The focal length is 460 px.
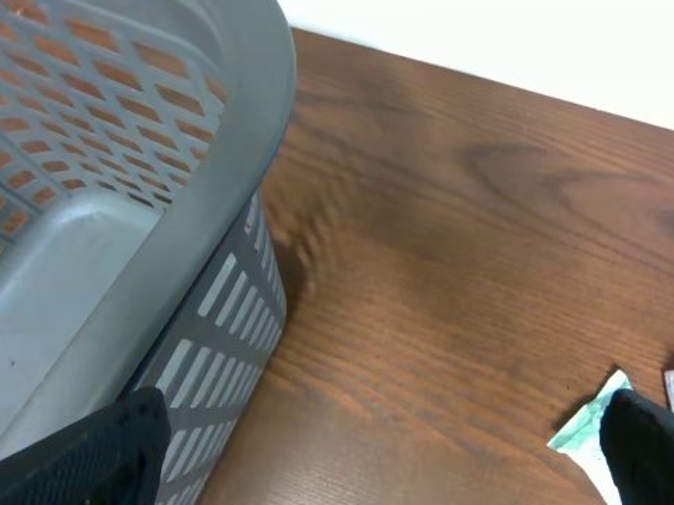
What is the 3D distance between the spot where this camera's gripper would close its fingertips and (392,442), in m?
0.284

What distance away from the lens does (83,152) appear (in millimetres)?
361

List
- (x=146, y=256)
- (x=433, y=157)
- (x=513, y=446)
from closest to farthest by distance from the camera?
1. (x=146, y=256)
2. (x=513, y=446)
3. (x=433, y=157)

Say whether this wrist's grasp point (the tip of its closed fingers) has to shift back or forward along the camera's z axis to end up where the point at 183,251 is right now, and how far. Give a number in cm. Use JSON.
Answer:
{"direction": "forward", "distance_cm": 4.3}

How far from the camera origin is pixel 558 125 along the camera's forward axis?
443mm

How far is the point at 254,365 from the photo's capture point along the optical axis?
33.1 cm

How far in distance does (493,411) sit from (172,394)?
258mm

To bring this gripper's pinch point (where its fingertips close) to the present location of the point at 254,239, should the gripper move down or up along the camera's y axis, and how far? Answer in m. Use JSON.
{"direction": "up", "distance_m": 0.041}

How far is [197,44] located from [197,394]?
161mm

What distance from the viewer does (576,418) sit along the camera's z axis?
343mm

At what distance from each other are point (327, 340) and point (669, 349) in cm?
28.9

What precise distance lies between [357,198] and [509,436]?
243 mm

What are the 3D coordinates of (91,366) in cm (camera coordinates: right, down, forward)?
(-6.5, 3.1, 12.8)

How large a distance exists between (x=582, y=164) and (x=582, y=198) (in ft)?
0.122

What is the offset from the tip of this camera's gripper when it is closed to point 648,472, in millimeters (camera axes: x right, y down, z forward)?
(47, 5, -19)

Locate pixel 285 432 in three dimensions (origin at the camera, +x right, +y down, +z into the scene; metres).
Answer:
(-0.039, 0.142, 0.362)

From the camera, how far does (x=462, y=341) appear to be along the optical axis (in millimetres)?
375

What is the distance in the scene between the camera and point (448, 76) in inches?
18.65

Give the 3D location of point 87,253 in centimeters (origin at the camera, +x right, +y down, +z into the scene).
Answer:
(-21.7, 0.1, 41.9)

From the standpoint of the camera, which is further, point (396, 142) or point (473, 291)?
point (396, 142)

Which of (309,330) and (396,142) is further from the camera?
(396,142)

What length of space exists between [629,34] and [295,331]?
384mm

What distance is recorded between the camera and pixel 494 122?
44.9 cm

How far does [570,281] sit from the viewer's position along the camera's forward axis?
1.264ft

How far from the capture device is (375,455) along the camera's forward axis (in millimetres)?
350

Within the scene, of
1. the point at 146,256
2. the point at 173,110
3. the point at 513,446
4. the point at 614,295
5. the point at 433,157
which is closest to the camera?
the point at 146,256
